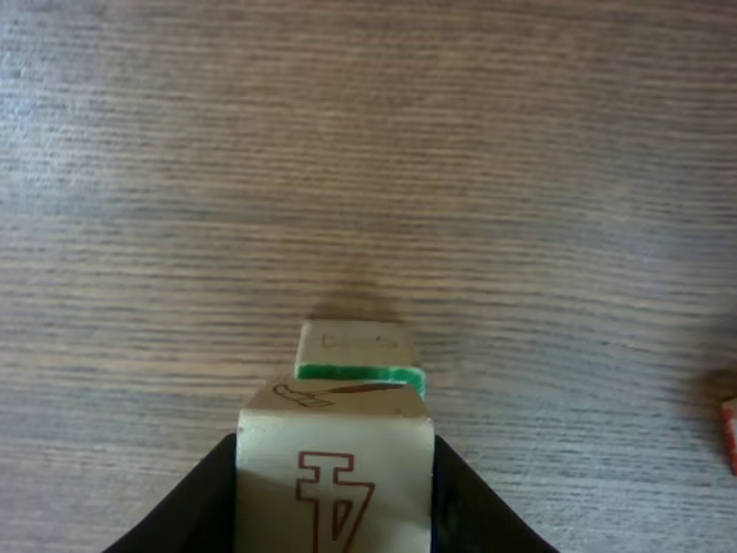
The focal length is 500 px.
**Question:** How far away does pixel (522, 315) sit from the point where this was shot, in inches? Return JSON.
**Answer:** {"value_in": 5.7}

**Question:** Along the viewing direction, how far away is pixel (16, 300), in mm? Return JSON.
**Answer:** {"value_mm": 134}

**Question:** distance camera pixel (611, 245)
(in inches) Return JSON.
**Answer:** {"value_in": 5.5}

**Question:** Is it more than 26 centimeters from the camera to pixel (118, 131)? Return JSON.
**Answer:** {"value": false}

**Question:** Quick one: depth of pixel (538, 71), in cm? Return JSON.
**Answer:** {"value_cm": 12.8}

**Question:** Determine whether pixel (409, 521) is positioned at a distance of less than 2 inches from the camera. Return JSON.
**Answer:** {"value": false}

